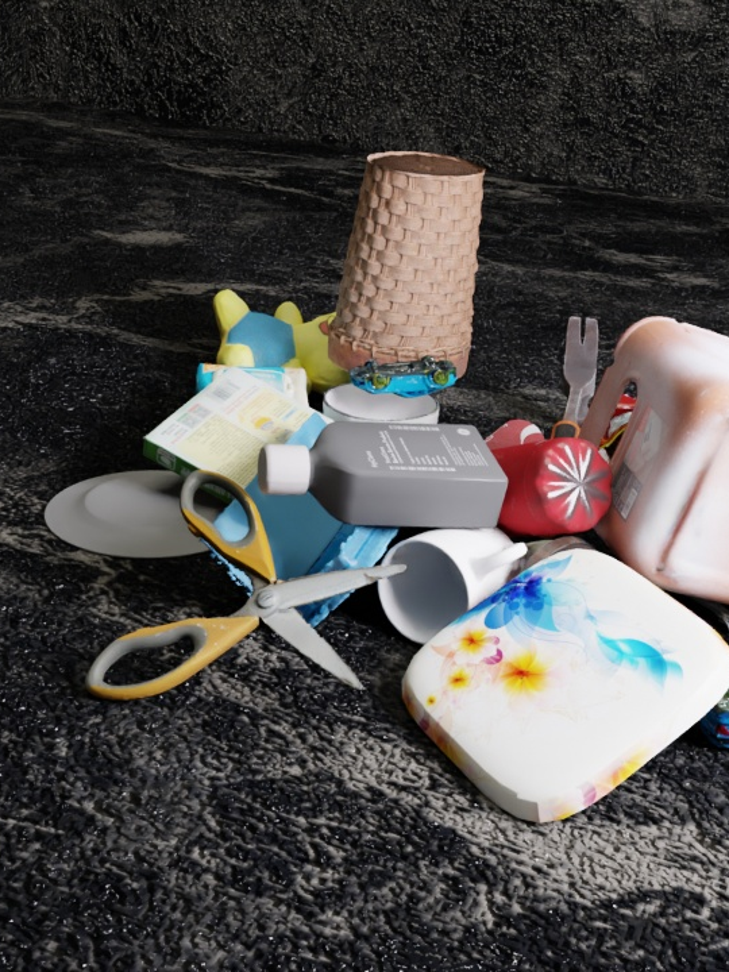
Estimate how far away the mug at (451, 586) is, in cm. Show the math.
Edge pixels: (400, 634), (525, 543)
Actual size parallel to the image plane ≈ 11.5 cm
Size in the image = sqrt((525 - 400)^2 + (634 - 543)^2) = 155 px
Focal length ≈ 1240 px
Distance = focal length * actual size / size in the image = 1240 * 11.5 / 155 = 92.0 cm
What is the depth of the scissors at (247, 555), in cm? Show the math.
Edge pixels: (227, 477), (118, 701)
Actual size parallel to the image plane ≈ 17.1 cm
Size in the image = sqrt((227 - 118)^2 + (701 - 477)^2) = 249 px
Distance = focal length * actual size / size in the image = 1240 * 17.1 / 249 = 85.2 cm
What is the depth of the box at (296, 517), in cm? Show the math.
Edge pixels: (320, 433), (213, 550)
Actual size parallel to the image plane ≈ 12.6 cm
Size in the image = sqrt((320 - 213)^2 + (550 - 433)^2) = 159 px
Distance = focal length * actual size / size in the image = 1240 * 12.6 / 159 = 98.3 cm
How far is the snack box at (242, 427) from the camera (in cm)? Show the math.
Edge pixels: (145, 453), (323, 422)
Actual size parallel to the image plane ≈ 16.0 cm
Size in the image = sqrt((323 - 145)^2 + (453 - 422)^2) = 181 px
Distance = focal length * actual size / size in the image = 1240 * 16.0 / 181 = 109.6 cm
